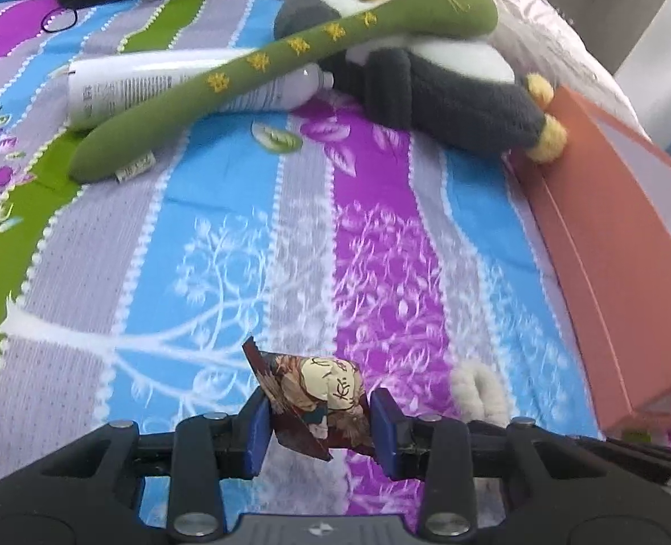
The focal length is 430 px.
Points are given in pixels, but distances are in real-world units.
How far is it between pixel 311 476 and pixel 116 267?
6.10 inches

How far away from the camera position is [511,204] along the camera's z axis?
40.3cm

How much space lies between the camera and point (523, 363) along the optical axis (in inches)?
10.58

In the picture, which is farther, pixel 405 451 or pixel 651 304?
pixel 651 304

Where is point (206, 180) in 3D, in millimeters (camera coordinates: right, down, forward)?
(-90, -66, 286)

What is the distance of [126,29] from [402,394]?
465 millimetres

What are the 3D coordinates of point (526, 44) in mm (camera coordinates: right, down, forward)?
(325, -394, 602)

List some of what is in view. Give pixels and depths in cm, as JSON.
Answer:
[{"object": "small printed pouch", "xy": [315, 396], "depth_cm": 13.9}, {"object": "long green plush stick", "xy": [266, 60], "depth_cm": 29.6}, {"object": "white spray can", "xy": [164, 83], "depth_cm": 28.5}, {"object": "open orange box", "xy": [642, 259], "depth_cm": 26.3}]

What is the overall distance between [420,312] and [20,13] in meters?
0.59

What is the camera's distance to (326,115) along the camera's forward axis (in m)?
0.38

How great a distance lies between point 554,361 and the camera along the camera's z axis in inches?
10.71

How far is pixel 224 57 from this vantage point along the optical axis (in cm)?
30.4

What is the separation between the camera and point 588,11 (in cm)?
162.0

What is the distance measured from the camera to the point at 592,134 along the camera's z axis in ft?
1.11

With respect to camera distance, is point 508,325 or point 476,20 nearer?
point 508,325

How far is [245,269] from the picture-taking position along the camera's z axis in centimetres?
25.2

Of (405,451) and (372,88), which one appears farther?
(372,88)

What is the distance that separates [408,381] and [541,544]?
18.7cm
